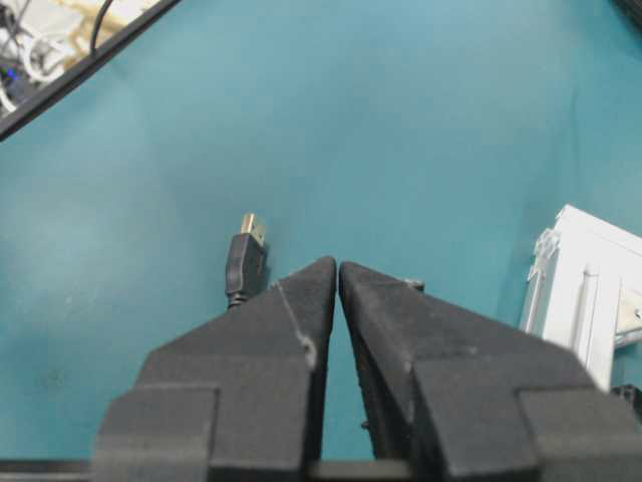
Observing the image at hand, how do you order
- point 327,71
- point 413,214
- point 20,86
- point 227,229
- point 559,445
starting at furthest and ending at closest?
point 20,86 > point 327,71 > point 413,214 > point 227,229 > point 559,445

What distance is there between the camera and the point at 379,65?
1.218ft

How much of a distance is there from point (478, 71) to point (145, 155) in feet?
0.680

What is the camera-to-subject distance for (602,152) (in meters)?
0.365

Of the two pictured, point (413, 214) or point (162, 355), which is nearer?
point (162, 355)

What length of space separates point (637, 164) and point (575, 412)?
32.9 cm

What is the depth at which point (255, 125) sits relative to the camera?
32.0 centimetres

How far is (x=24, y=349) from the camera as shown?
227 millimetres

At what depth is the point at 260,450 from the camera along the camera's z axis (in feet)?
0.238

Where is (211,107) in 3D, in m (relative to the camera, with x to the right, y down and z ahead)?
(-0.052, -0.070, 0.321)

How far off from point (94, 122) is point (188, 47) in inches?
2.94

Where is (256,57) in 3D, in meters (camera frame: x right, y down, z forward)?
(-0.033, -0.104, 0.352)

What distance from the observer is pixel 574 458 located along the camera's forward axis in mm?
78

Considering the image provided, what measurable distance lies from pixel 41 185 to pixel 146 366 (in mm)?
211

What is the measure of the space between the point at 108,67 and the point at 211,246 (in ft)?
0.390

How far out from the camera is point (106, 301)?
245 millimetres

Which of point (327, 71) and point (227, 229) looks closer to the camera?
point (227, 229)

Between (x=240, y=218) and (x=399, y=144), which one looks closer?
(x=240, y=218)

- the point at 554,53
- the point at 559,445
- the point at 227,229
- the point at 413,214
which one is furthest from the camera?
the point at 554,53

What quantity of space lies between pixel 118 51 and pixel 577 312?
0.253 m

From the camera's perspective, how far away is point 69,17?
1349 mm

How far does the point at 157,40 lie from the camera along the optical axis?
34.3cm

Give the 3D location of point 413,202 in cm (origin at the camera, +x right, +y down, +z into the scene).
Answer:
(4.6, -2.3, 31.2)
